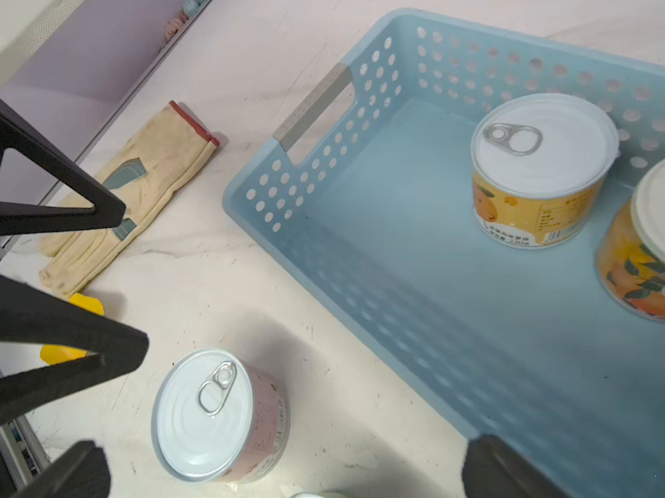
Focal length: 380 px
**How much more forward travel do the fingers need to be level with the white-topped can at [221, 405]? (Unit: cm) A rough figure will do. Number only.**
11

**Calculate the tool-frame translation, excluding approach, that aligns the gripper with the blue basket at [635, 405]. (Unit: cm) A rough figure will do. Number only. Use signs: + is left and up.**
[-19, -8]

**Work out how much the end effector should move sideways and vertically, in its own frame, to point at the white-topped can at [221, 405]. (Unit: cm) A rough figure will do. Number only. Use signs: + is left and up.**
[+4, -11]

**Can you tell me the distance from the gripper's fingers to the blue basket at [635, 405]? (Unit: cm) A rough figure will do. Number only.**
23

